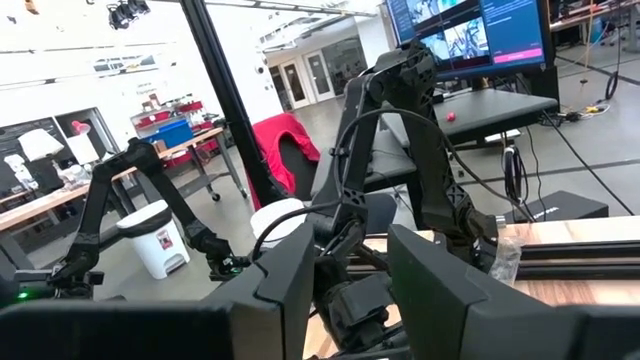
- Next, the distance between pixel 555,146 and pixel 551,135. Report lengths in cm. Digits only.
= 27.8
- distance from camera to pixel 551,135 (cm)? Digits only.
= 307.3
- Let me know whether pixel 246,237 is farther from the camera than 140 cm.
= Yes.
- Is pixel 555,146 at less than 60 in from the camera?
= No.
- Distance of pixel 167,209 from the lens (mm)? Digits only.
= 2740
